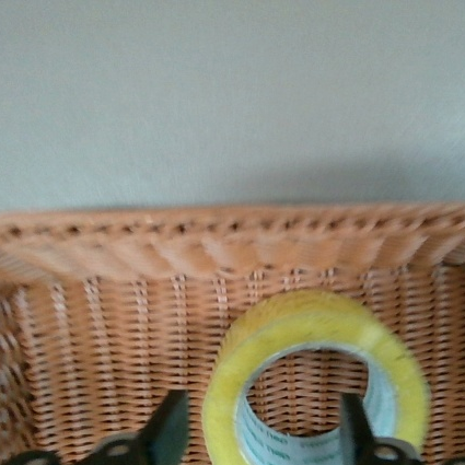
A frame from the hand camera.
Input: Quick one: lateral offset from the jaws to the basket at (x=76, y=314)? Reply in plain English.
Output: Taken left-right from the claw, the basket is located 4 in to the left.
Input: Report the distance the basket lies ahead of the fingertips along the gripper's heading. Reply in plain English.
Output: Along where the gripper points, the separation between its tips and the basket is 3 in.
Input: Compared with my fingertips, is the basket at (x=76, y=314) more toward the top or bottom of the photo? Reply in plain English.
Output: The basket at (x=76, y=314) is closer to the top edge than the fingertips.
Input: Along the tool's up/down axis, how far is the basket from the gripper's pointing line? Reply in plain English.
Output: On the wrist cam picture, the basket is away from where the fingers aim, vertically, by 1 in up.
